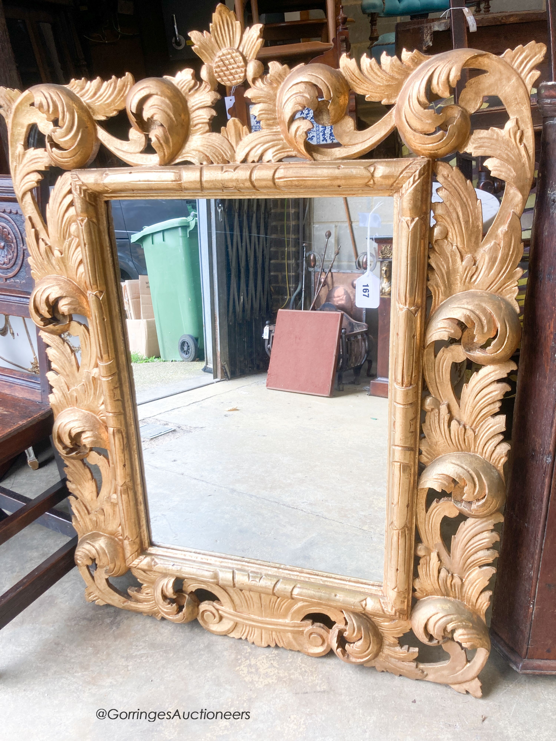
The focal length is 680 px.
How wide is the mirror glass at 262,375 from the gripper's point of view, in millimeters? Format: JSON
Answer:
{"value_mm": 499}
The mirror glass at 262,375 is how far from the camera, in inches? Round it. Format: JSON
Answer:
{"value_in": 54}
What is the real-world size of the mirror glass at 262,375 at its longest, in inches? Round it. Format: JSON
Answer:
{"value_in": 29}
